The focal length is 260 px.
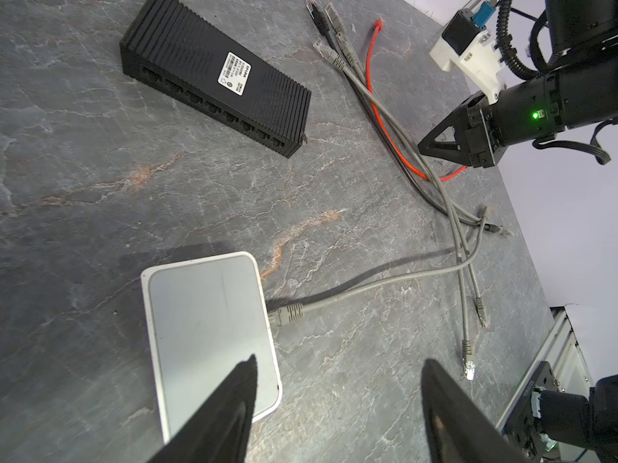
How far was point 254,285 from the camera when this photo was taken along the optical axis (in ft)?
0.641

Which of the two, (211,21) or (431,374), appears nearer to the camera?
(431,374)

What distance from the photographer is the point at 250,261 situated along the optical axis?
0.650 ft

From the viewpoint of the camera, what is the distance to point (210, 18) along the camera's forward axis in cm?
26.2

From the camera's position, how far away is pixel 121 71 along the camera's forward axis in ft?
0.686

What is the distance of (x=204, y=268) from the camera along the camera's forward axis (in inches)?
7.13

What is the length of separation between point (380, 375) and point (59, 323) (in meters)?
0.246

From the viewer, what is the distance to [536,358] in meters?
0.432

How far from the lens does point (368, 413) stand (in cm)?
23.9

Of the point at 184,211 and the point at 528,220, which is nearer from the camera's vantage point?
the point at 184,211

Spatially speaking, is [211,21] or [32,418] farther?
[211,21]

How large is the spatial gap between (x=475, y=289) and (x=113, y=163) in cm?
44.8

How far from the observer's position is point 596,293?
0.515m

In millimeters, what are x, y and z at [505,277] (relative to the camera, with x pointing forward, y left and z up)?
(448, -362, -80)

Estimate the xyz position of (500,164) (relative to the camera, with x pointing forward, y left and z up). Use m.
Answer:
(0.612, -0.485, 0.158)

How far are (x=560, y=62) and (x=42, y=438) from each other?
1.450ft

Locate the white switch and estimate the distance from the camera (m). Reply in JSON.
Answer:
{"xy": [207, 321], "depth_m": 0.174}

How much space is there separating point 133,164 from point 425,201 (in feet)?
1.136
